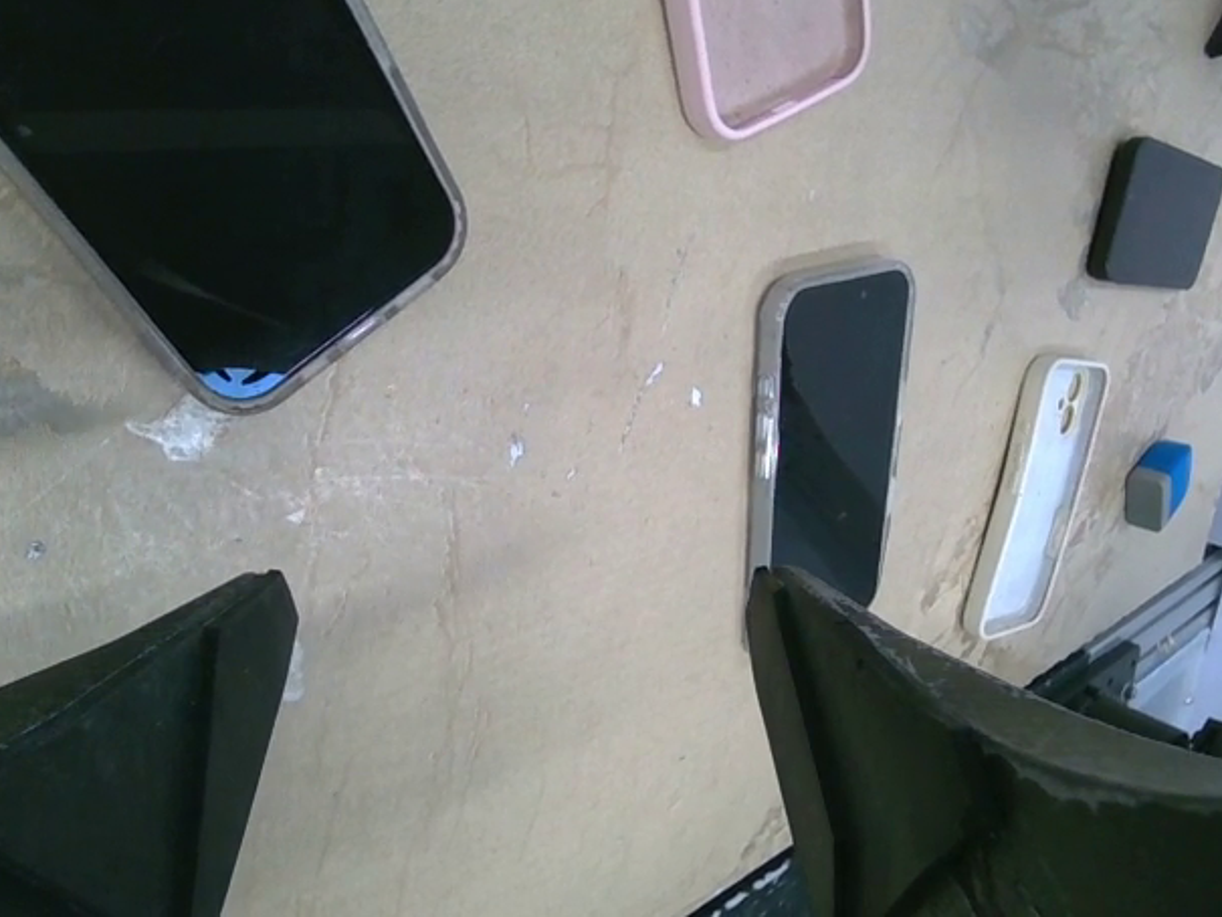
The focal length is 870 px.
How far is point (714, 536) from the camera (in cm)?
30.8
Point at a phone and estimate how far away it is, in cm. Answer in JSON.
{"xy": [172, 79], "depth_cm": 16.0}
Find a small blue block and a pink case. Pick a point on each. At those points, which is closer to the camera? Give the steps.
Small blue block: at (1158, 481), depth ≈ 54.6 cm
Pink case: at (766, 7), depth ≈ 25.4 cm
Comparison: 25.4 < 54.6
Closer: pink case
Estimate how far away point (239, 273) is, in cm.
17.7
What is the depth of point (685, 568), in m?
0.30
